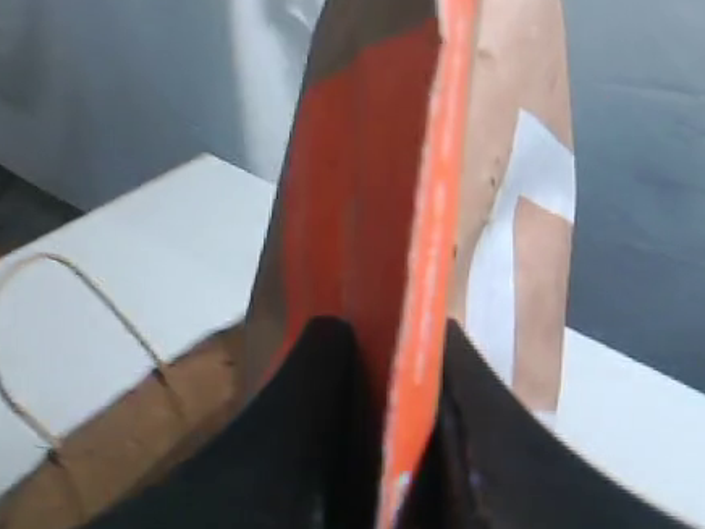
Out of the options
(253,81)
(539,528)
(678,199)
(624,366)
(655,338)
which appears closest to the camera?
(539,528)

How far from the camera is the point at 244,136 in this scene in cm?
147.0

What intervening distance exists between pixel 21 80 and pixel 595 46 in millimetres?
1579

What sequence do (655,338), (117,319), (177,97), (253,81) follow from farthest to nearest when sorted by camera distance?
1. (177,97)
2. (253,81)
3. (655,338)
4. (117,319)

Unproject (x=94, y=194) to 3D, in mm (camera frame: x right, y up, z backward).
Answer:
(-679, 185, -2117)

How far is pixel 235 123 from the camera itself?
1466 millimetres

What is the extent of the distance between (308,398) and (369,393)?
0.038 ft

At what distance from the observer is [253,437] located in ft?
0.270

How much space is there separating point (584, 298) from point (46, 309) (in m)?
0.790

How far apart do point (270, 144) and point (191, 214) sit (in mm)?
446

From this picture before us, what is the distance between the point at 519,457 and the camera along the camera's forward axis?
7.9 cm

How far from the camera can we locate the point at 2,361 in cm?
87.8

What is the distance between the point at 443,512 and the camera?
0.090 metres

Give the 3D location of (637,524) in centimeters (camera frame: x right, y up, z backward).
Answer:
(2.3, -2.1, -6.6)

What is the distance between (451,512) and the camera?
8.3cm

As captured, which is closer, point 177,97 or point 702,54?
point 702,54

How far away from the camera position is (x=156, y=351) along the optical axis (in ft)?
2.849

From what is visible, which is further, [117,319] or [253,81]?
[253,81]

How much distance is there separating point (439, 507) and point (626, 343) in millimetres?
1241

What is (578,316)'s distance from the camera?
4.246 feet

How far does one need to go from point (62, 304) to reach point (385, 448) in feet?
2.995

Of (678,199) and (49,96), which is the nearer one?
(678,199)

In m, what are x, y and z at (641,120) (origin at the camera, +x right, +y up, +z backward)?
(0.383, 0.191, -1.040)
